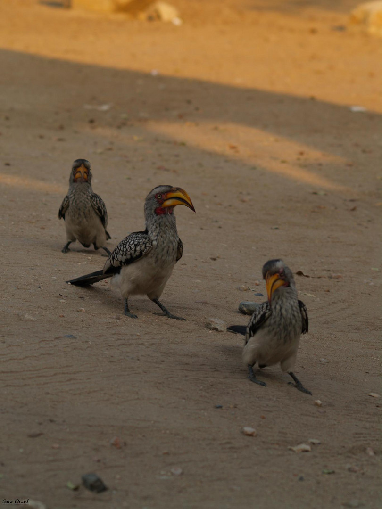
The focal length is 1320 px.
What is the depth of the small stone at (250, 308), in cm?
1343.7
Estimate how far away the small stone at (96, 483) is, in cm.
731.2
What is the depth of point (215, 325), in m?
12.227
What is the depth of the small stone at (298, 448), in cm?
870.3
